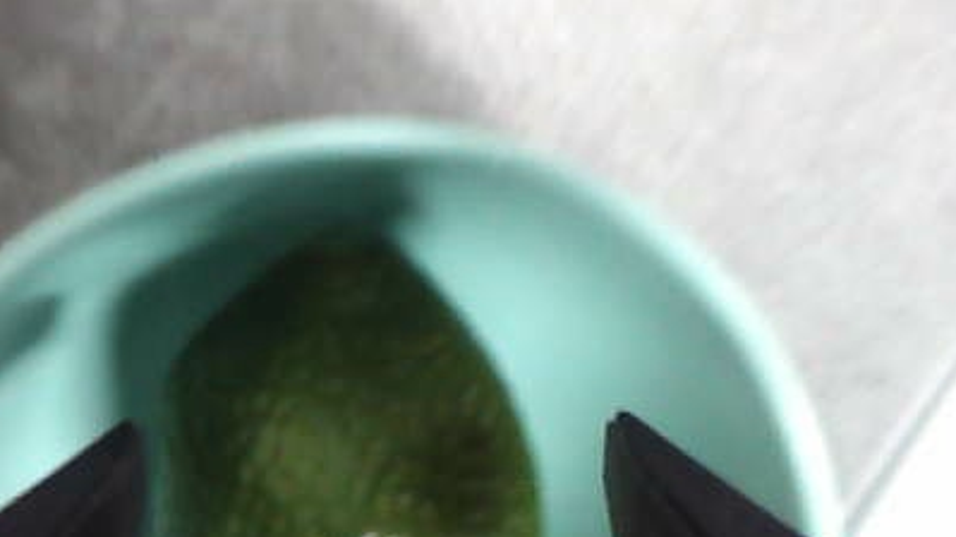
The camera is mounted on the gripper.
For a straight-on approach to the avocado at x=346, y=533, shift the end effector 0.5 cm left and 0.7 cm down.
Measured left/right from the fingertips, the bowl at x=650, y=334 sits 4.0 cm right.
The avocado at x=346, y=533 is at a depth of 12.0 cm.
